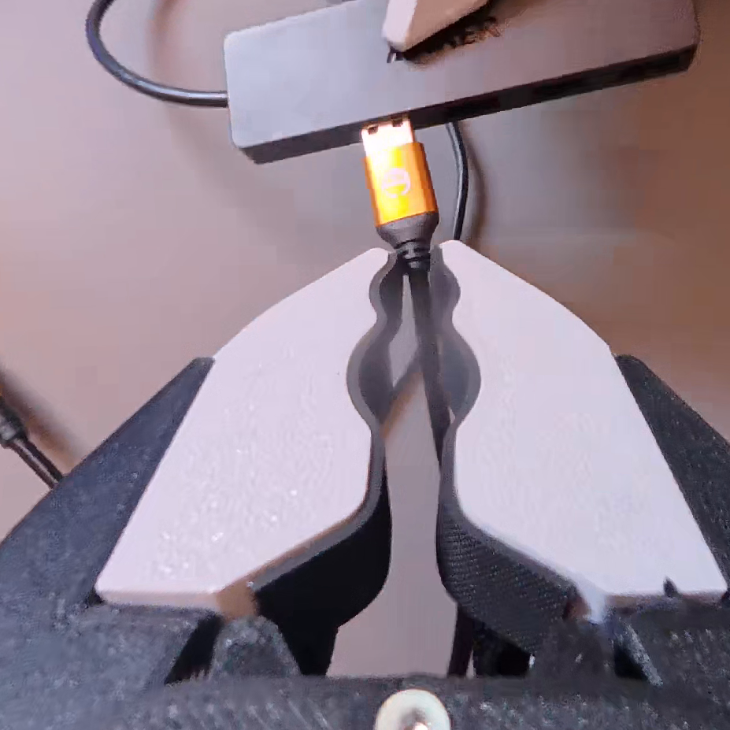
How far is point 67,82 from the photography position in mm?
200

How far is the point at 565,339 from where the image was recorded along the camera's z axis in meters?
0.097

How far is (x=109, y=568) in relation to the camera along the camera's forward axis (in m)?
0.071

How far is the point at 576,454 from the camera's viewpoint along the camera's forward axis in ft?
0.259

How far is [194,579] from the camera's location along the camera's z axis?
0.227 feet

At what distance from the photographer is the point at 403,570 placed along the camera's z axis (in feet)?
0.693

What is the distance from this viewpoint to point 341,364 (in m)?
0.095
